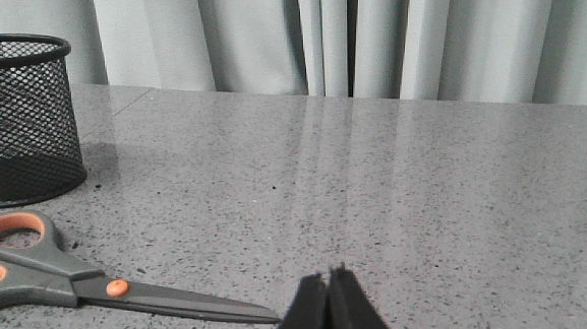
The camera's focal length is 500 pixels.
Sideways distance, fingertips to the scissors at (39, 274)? Left 0.142 m
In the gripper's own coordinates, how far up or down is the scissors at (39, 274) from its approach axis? Down 0.062 m
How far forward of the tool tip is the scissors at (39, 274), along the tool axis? 0.118 m
